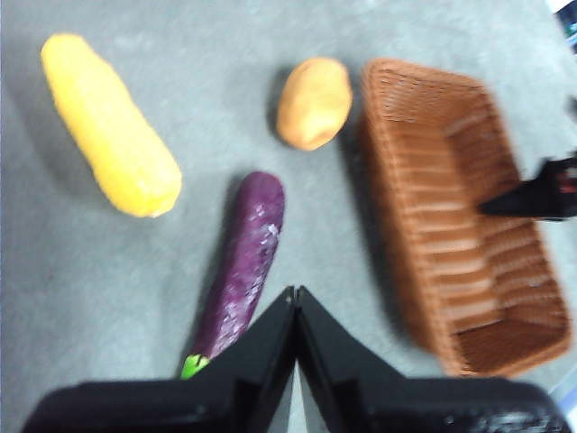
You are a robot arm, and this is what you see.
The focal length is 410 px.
<question>Nearer to the end effector: the basket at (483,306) or the eggplant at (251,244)? Tell me briefly.</question>
<answer>The eggplant is nearest.</answer>
<question>you're the gripper. is the tan potato at (315,103) less than 0.1 m from your fingertips? Return a boolean.</question>
<answer>false</answer>
